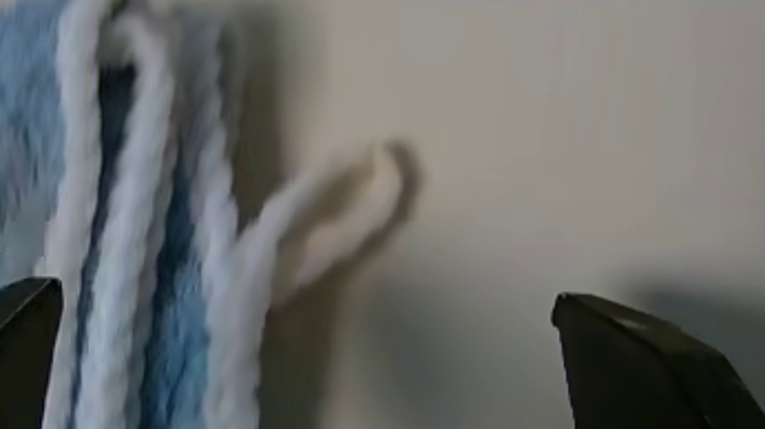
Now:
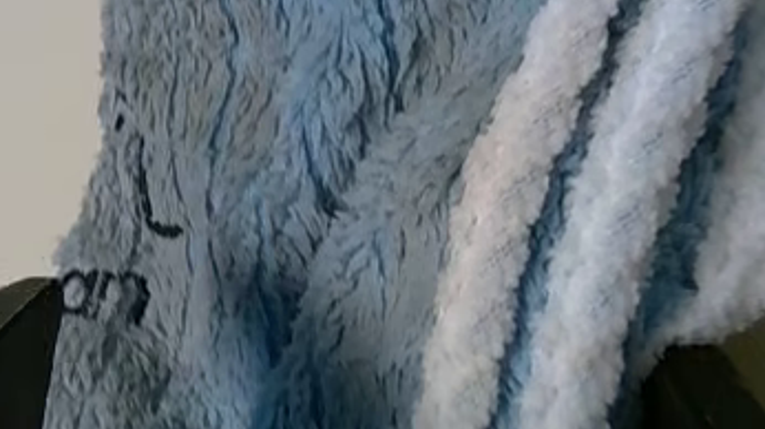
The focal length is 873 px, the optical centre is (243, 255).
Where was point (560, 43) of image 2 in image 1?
[74, 197]
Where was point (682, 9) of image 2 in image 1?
[125, 183]
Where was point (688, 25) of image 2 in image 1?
[128, 191]
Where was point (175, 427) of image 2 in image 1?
out of view
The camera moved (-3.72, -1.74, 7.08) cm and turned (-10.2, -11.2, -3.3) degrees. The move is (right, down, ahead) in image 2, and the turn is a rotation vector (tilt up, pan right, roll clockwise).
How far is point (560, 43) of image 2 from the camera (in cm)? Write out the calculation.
Same point in image 1: (74, 197)
Lens distortion: small
Without the rotation = (74, 197) rotated by (10.2, 11.2, 3.3) degrees = (253, 35)
Disparity in x = 253 - 560 = -307 px
Pixels from centre = 253 - 243 = 10 px
Depth = (focal length * move right - pixels from centre * move ahead) / disparity = (873 * (-3.72) - 10 * 7.08) / (-307) = (-3247.56 - 70.8) / (-307) = -3318.36 / (-307) = 10.8 cm
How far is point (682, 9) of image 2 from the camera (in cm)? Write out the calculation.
Same point in image 1: (125, 183)
Lens distortion: small
Without the rotation = (125, 183) rotated by (10.2, 11.2, 3.3) degrees = (305, 21)
Disparity in x = 305 - 682 = -377 px
Pixels from centre = 305 - 243 = 62 px
Depth = (focal length * move right - pixels from centre * move ahead) / disparity = (873 * (-3.72) - 62 * 7.08) / (-377) = (-3247.56 - 438.96) / (-377) = -3686.52 / (-377) = 9.8 cm
